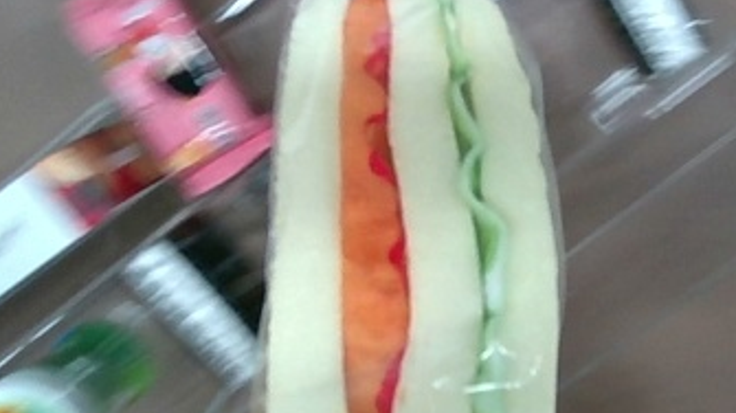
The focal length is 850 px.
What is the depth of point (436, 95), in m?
0.170
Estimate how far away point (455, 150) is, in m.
0.160
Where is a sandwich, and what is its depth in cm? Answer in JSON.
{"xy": [405, 367], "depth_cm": 14.0}
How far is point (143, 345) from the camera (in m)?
0.441
